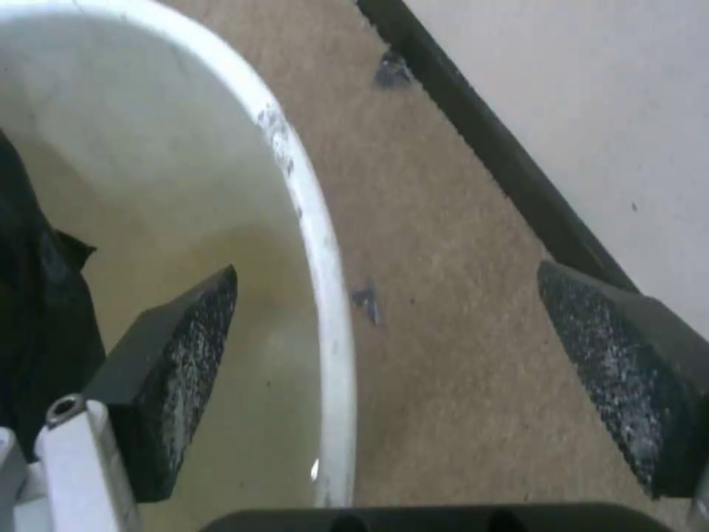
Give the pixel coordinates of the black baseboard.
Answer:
(518, 193)

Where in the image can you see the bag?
[30,310]

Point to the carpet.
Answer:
(458, 310)

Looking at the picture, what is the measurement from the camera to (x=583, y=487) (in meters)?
0.328

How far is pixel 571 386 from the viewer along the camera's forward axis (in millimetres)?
349
